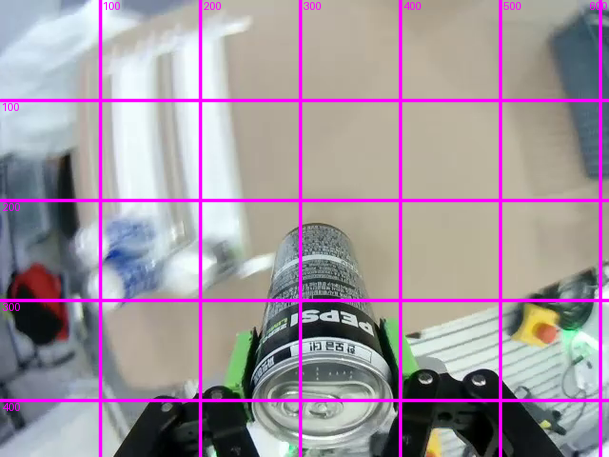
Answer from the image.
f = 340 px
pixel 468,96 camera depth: 18.1 inches
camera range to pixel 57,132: 30.1 inches
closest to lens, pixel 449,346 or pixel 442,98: pixel 442,98
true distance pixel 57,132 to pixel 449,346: 45.2 inches
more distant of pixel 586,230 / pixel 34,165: pixel 34,165
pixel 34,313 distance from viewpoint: 46.1 inches
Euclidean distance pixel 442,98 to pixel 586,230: 13.8 inches
